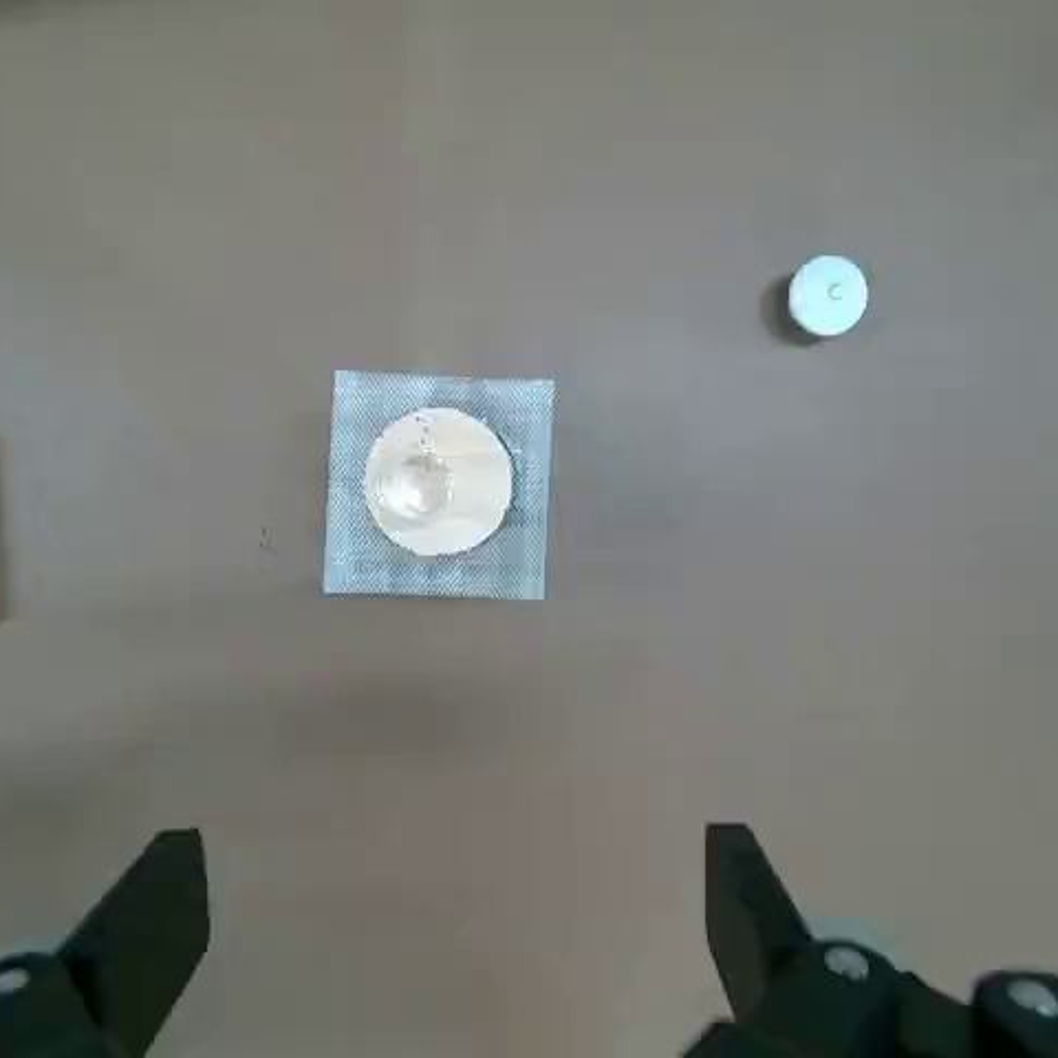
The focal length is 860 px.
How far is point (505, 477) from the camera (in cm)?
48.0
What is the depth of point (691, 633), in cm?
60.6
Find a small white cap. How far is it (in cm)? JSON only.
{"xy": [827, 287], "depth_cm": 56.1}
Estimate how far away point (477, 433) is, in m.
0.478
